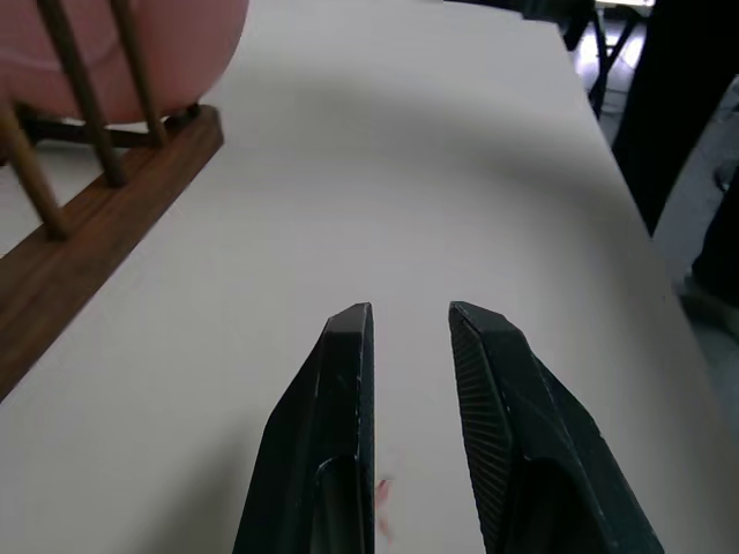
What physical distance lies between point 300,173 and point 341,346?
0.612ft

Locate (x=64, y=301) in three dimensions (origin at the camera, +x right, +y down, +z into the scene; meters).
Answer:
(-0.109, 0.008, 0.159)

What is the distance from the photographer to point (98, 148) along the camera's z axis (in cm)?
18.0

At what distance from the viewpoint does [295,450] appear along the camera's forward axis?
0.062 metres

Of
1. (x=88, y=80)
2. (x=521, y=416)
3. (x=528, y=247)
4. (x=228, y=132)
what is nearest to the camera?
(x=521, y=416)

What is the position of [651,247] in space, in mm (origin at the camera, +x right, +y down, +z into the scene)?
(138, -16, 221)

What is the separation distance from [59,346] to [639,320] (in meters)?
0.221

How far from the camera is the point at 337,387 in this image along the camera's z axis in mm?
69

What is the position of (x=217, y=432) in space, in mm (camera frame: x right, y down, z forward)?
(-46, 47, 137)

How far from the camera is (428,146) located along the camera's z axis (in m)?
0.277

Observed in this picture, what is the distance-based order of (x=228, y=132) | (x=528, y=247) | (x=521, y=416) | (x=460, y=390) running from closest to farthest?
(x=521, y=416) → (x=460, y=390) → (x=528, y=247) → (x=228, y=132)

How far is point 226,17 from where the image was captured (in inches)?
8.01

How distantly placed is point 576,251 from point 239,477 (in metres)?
0.175

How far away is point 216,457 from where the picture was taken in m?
0.131

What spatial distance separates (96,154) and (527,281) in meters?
0.186

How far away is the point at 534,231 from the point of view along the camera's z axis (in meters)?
0.222

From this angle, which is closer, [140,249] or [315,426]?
[315,426]

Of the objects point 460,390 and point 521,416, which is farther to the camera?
point 460,390

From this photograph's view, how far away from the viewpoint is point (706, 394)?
16.0 centimetres

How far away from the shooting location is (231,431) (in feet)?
0.452

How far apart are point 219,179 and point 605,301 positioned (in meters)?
0.196

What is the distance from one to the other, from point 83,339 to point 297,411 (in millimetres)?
130
